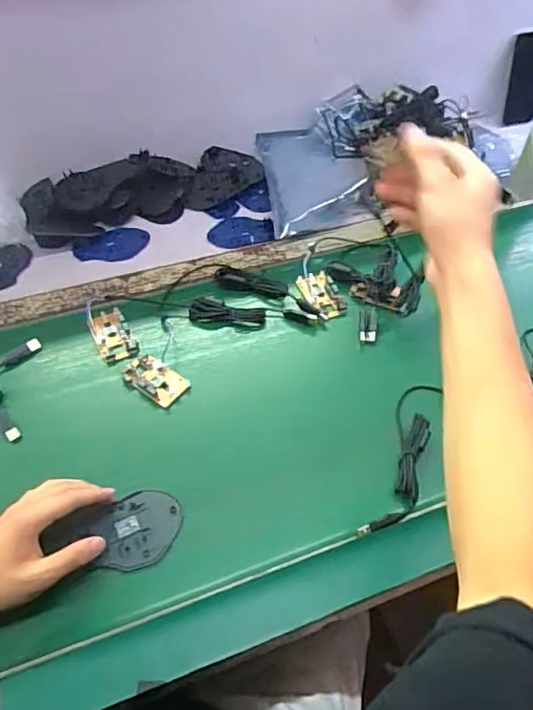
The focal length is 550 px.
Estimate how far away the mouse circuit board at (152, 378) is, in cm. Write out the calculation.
Edges: (128, 364), (180, 398)
Actual size ≈ 7.6 cm
Size in the image = √((180 - 128)² + (398 - 364)²) = 62 px
Depth = focal length × actual size / size in the image = 550 × 7.6 / 62 = 67.4 cm
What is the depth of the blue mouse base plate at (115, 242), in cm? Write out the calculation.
Edges: (73, 254), (150, 237)
Actual size ≈ 12.2 cm
Size in the image = √((150 - 73)² + (254 - 237)²) = 79 px
Depth = focal length × actual size / size in the image = 550 × 12.2 / 79 = 84.9 cm
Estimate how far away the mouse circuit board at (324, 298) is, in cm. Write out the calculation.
Edges: (309, 273), (335, 318)
Actual size ≈ 7.2 cm
Size in the image = √((335 - 309)² + (318 - 273)²) = 52 px
Depth = focal length × actual size / size in the image = 550 × 7.2 / 52 = 76.2 cm
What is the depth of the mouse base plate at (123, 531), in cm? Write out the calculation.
Edges: (43, 553), (182, 512)
Actual size ≈ 14.3 cm
Size in the image = √((182 - 43)² + (553 - 512)²) = 145 px
Depth = focal length × actual size / size in the image = 550 × 14.3 / 145 = 54.2 cm
